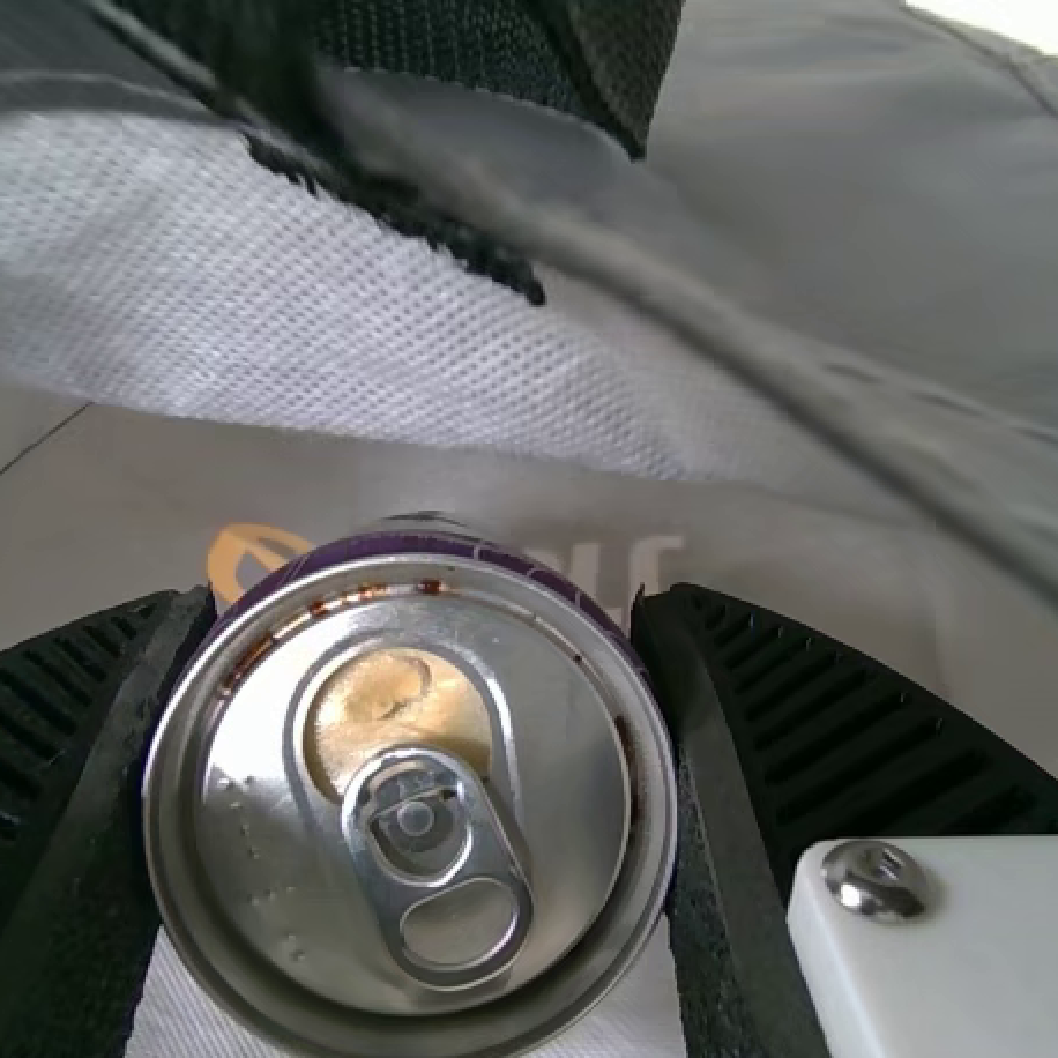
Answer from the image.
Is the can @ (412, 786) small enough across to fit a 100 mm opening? yes
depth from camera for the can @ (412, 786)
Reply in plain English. Roughly 92 mm.
